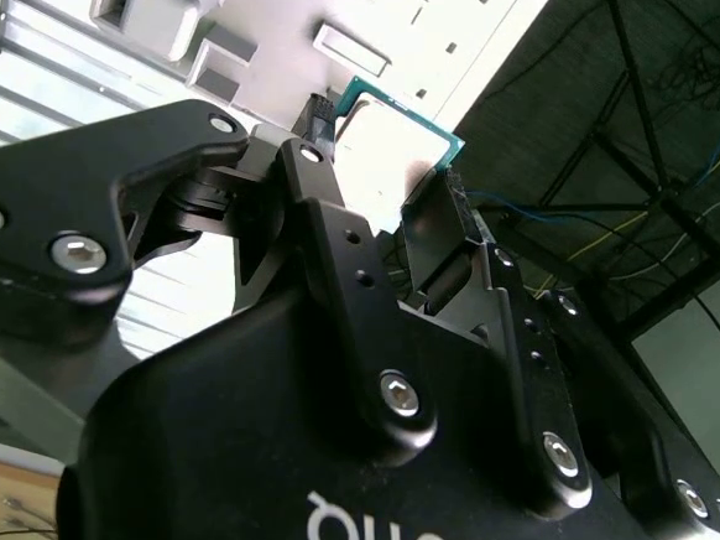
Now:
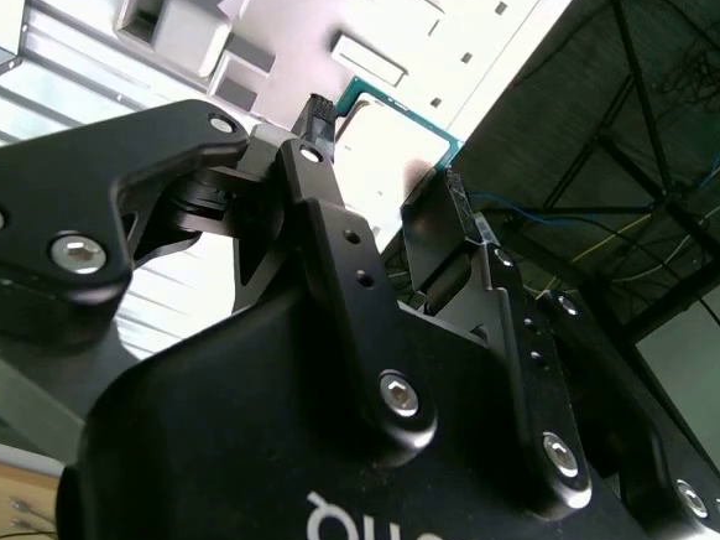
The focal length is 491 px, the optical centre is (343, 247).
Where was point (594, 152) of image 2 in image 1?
[590, 150]
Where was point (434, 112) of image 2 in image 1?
[420, 103]
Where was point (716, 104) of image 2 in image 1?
[713, 101]
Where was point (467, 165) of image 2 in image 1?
[463, 162]
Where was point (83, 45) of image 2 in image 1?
[63, 34]
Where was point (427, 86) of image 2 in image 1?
[411, 76]
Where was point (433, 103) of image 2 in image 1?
[418, 94]
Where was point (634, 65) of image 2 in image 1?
[629, 61]
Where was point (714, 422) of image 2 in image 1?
[709, 420]
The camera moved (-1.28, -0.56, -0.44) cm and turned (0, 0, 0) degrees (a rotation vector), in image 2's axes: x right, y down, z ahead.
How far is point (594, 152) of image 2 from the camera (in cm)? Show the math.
Same point in image 1: (590, 150)
Lens distortion: small
Without the rotation = (590, 150) rotated by (0, 0, 0) degrees = (590, 150)
Disparity in x = 590 − 594 = -4 px, too small to triangulate
Depth ≈ 128.4 cm
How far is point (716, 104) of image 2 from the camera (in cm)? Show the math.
Same point in image 1: (713, 101)
Lens distortion: small
Without the rotation = (713, 101) rotated by (0, 0, 0) degrees = (713, 101)
Disparity in x = 713 − 716 = -3 px, too small to triangulate
Depth ≈ 123.6 cm
